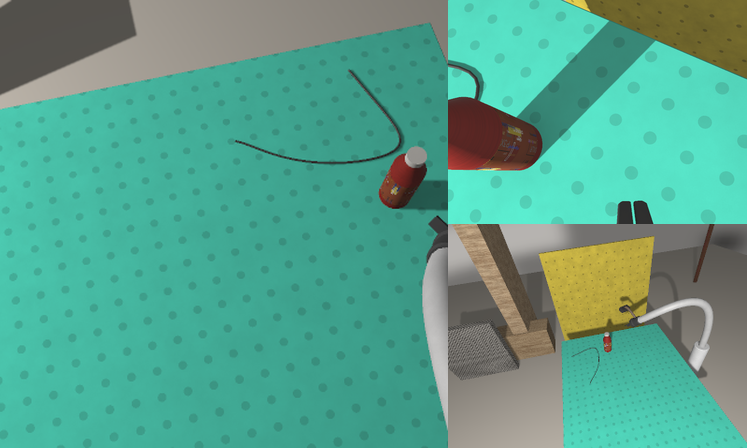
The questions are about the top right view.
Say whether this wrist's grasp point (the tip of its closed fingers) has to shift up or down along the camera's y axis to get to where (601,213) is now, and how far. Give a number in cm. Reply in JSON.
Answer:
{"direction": "down", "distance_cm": 6.4}

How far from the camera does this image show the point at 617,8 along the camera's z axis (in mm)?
732

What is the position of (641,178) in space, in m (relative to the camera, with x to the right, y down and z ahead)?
(0.044, 0.067, 0.259)

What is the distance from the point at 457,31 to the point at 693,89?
303 mm

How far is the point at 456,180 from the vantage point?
28.8 cm

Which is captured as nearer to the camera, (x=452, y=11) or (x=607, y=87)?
(x=607, y=87)

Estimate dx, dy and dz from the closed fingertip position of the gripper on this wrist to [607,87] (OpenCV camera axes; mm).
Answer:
(-3, -64, 183)

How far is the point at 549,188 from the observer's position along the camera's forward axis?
27.1cm

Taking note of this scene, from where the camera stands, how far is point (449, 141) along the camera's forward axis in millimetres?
162

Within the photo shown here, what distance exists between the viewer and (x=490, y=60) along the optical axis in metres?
0.317

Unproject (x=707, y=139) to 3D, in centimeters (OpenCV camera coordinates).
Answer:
(11.0, 2.8, 25.8)

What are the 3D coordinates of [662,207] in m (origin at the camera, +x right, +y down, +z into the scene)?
(0.063, 0.093, 0.250)

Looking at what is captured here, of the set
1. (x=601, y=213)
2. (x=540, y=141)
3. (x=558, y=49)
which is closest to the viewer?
(x=601, y=213)

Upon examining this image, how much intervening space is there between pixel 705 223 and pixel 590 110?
15.8 cm

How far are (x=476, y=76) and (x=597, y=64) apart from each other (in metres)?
0.150

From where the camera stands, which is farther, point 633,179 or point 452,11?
point 452,11

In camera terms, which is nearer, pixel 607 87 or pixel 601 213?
pixel 601 213

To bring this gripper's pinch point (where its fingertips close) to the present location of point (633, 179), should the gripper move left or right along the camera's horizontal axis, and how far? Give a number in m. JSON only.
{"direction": "right", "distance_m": 0.022}

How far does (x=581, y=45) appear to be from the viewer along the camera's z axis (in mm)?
303

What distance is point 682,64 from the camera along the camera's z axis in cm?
28.0

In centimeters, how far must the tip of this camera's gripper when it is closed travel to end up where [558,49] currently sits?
23.9

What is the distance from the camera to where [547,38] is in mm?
312

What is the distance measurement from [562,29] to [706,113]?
19.1cm

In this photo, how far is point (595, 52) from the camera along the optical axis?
0.979 ft

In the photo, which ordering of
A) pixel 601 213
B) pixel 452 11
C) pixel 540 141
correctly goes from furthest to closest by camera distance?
pixel 452 11 > pixel 540 141 > pixel 601 213

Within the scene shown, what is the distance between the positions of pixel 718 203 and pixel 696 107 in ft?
0.315
